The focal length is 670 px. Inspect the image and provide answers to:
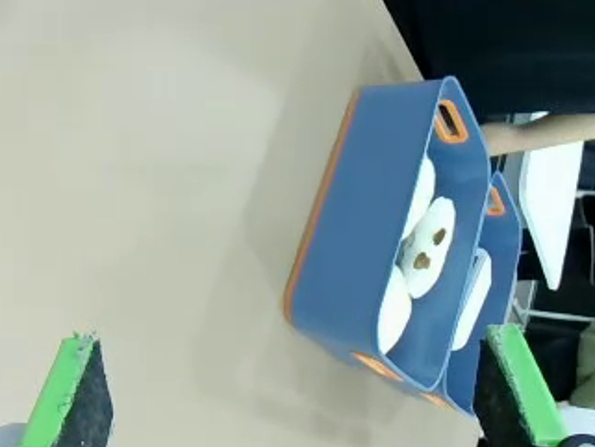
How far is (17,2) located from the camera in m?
0.330

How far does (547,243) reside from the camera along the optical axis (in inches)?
61.62

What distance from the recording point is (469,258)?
0.733m

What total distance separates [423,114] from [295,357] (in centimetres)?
25.0

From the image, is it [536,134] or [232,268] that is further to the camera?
[536,134]

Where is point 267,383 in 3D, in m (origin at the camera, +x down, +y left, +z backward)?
(0.139, 0.026, -0.573)

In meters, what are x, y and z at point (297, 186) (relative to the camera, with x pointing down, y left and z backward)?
(-0.032, 0.000, -0.582)

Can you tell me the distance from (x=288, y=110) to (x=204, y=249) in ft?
0.477

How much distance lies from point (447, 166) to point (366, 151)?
0.196 meters

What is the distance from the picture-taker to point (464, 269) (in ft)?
2.397

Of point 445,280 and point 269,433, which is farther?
point 445,280

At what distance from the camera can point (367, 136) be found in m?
0.621

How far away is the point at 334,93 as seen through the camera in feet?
2.028

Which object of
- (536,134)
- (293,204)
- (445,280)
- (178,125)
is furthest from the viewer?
(536,134)

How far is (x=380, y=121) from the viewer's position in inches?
24.43

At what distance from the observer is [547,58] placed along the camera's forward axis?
0.768 meters

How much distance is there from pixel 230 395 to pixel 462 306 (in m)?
0.302

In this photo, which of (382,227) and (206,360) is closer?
(206,360)

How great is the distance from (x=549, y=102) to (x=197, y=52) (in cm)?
56.1

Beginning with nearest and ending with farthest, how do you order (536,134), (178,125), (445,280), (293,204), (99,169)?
(99,169)
(178,125)
(293,204)
(445,280)
(536,134)

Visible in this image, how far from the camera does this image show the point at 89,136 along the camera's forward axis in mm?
387

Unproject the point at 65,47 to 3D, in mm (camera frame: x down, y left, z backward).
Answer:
(-100, 134, -363)

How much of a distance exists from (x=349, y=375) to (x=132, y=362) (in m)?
0.313
